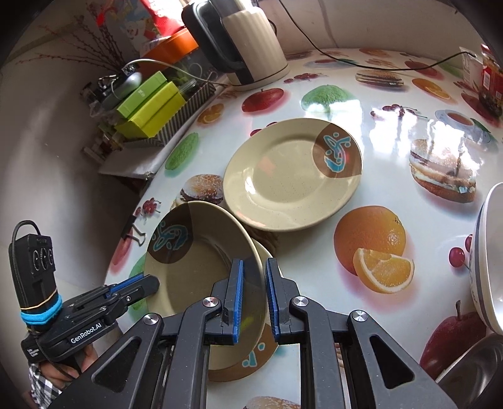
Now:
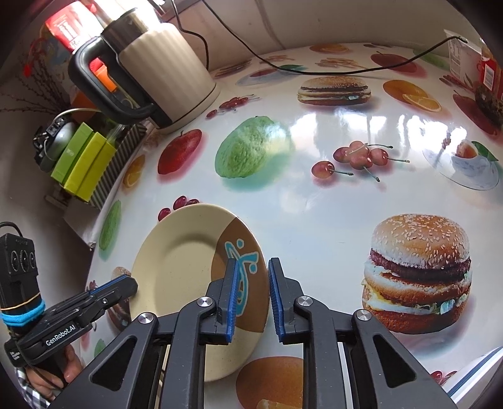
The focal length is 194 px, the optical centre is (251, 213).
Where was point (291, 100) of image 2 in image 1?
[351, 79]
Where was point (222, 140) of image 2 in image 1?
[302, 96]
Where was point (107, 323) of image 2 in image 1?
hidden
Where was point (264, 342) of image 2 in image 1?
[354, 198]
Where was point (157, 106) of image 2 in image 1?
[245, 65]
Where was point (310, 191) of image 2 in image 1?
[370, 122]
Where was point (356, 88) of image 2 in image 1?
[394, 79]
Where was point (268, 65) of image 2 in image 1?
[328, 56]
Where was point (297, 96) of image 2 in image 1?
[355, 78]
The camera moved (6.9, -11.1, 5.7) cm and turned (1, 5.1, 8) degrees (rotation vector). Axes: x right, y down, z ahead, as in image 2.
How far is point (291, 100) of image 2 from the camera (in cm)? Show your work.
Same point in image 1: (351, 79)
Lens distortion: too large to triangulate
Depth ~ 20.5 cm
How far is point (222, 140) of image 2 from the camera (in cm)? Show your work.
Same point in image 1: (302, 96)
Lens distortion: too large to triangulate
Depth ~ 22.1 cm
